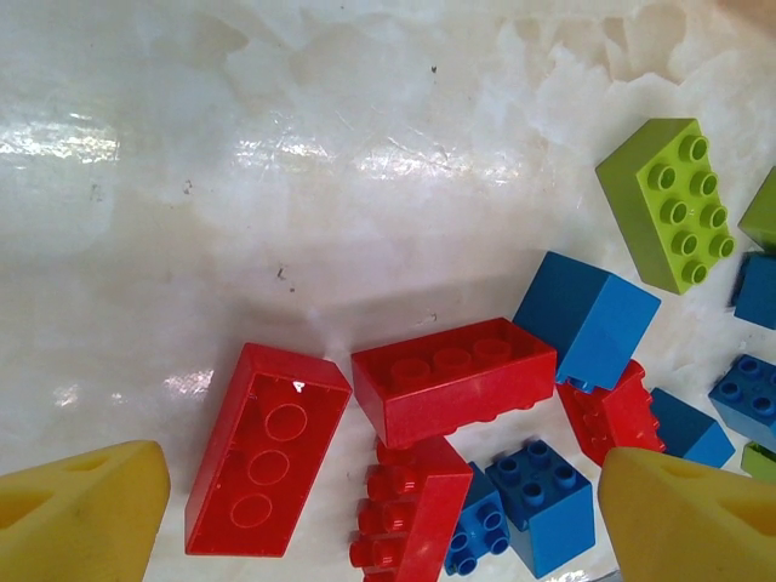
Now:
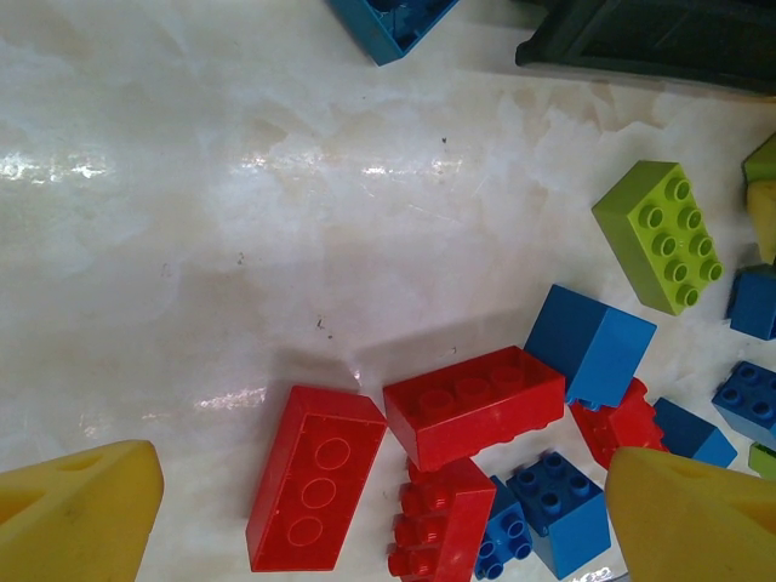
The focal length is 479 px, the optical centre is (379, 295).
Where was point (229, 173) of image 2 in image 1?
[177, 81]
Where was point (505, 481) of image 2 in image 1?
[483, 469]
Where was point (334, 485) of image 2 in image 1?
[286, 459]
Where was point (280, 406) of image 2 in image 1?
[231, 367]
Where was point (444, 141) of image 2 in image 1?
[434, 70]
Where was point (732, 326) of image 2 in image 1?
[736, 314]
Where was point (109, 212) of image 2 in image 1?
[24, 113]
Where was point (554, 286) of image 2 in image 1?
[550, 253]
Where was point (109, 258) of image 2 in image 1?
[24, 171]
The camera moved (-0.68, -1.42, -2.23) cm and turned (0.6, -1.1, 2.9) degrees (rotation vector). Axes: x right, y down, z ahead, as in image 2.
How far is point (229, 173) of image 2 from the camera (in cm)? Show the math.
Same point in image 1: (177, 81)
Lens distortion: small
Without the rotation = (177, 81) rotated by (-0.6, 1.1, -2.9) degrees = (178, 99)
Shift in y = 99 - 173 = -74 px
Pixels from centre = 99 - 295 = -196 px
Depth = (focal length * move down - pixels from centre * move ahead) / shift = (479 * (-1.42) - (-196) * (-2.23)) / (-74) = (-680.18 - 437.08) / (-74) = -1117.26 / (-74) = 15.1 cm
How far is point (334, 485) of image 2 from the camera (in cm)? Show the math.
Same point in image 1: (286, 459)
Lens distortion: small
Without the rotation = (286, 459) rotated by (-0.6, 1.1, -2.9) degrees = (304, 468)
Shift in x = 304 - 334 = -30 px
Pixels from centre = 304 - 379 = -75 px
Depth = (focal length * move right - pixels from centre * move ahead) / shift = (479 * (-0.68) - (-75) * (-2.23)) / (-30) = (-325.72 - 167.25) / (-30) = -492.97 / (-30) = 16.4 cm
